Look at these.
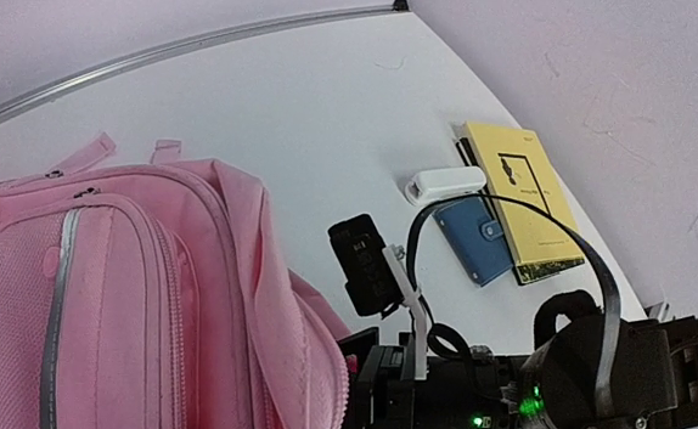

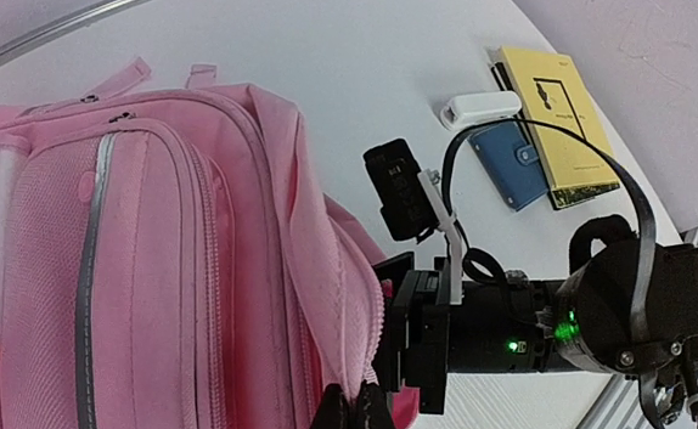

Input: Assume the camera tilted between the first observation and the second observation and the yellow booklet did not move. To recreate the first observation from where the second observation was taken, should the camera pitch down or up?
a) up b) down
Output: a) up
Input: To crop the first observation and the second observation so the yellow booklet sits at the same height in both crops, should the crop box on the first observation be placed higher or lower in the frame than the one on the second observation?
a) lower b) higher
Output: a) lower
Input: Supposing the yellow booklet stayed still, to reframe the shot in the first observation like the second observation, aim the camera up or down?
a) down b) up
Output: a) down
